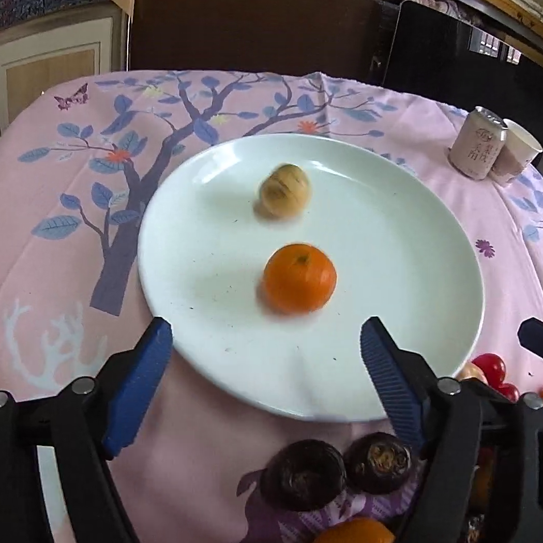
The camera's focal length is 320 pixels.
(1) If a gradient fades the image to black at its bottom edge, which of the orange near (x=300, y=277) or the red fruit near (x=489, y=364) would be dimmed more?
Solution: the red fruit
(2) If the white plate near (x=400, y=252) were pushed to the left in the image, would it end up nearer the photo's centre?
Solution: yes
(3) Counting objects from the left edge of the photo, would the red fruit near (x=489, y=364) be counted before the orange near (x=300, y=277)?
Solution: no
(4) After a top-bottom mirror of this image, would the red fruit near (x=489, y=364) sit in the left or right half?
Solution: right
